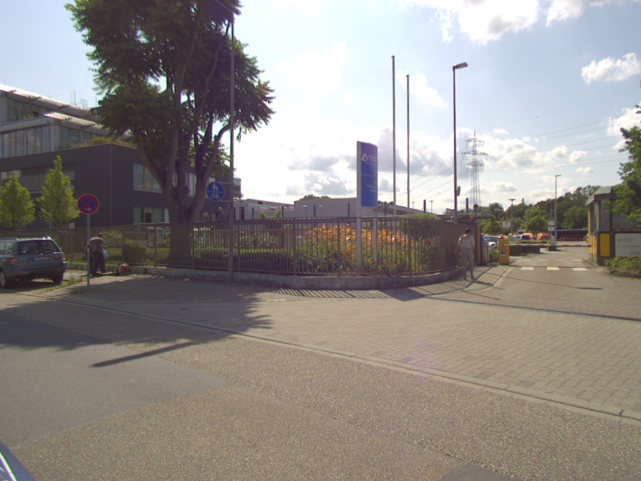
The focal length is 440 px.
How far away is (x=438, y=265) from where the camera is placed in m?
15.2

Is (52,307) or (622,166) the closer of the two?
(52,307)

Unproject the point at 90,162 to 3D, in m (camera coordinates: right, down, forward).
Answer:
(-19.96, -6.64, 40.03)

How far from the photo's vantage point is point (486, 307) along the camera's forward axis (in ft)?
30.2

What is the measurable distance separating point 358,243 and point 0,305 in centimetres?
972

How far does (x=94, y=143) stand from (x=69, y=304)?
33601 millimetres

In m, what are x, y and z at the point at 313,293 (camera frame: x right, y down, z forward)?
(-0.17, 1.38, 12.02)

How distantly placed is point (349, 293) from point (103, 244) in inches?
446

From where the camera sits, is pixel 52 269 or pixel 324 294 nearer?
pixel 324 294

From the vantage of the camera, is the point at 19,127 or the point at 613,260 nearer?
the point at 613,260

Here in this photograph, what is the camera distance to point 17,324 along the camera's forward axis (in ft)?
28.7

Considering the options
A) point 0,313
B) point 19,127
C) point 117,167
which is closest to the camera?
point 0,313

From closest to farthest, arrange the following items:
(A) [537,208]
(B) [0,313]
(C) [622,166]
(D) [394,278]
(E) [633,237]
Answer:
(B) [0,313]
(D) [394,278]
(C) [622,166]
(E) [633,237]
(A) [537,208]

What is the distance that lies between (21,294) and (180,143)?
731cm

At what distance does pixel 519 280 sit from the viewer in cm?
1427

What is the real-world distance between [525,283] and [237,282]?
905 cm

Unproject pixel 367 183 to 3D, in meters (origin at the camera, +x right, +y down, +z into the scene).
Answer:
(1.46, -1.72, 13.59)

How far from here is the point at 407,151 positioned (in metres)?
17.8

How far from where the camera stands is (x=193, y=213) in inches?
732

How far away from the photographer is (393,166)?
52.6ft

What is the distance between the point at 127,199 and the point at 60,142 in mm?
9968

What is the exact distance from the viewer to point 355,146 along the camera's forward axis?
13375 mm

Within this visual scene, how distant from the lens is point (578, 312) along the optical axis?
8286 mm
